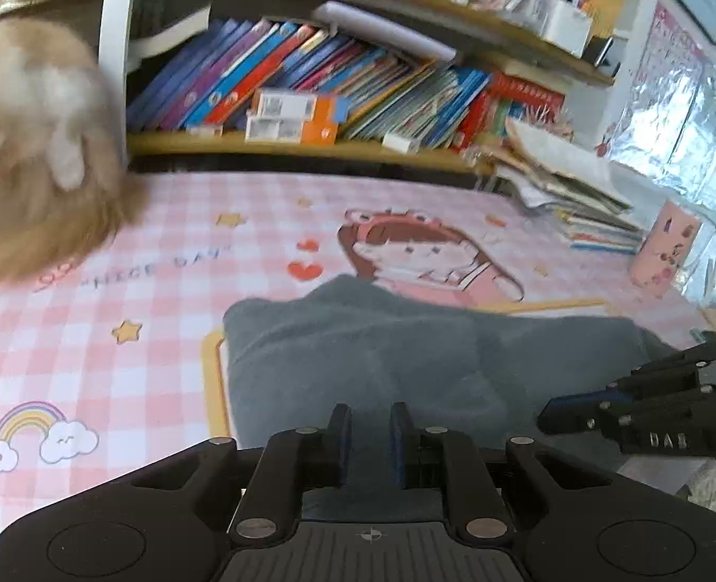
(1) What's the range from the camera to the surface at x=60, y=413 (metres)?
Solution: 0.194m
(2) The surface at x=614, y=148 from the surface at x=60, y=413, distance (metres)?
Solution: 1.600m
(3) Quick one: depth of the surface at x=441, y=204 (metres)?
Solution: 0.600m
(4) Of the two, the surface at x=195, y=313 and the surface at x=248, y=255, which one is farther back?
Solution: The surface at x=248, y=255
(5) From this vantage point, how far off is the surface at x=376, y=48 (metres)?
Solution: 0.566m
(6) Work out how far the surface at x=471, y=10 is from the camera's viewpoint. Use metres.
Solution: 0.499m
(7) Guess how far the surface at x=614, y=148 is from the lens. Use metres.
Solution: 1.149m
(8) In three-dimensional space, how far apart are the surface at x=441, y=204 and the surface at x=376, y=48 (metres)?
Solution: 0.290m
